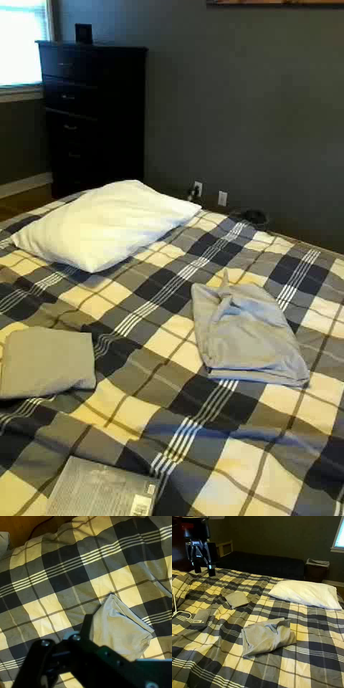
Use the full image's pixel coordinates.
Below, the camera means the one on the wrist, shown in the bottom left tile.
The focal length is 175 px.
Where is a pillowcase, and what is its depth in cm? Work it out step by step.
Pixel: (124, 633)
Edge pixels: (95, 612), (146, 649)
Apparent size = sqrt((146 - 95)^2 + (649 - 612)^2) = 63 px
Actual size ≈ 25.7 cm
Depth = focal length * actual size / apparent size = 175 * 25.7 / 63 = 71.4 cm
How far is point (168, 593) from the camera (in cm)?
64.2
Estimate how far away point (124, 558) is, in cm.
63.4
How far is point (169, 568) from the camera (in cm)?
62.1
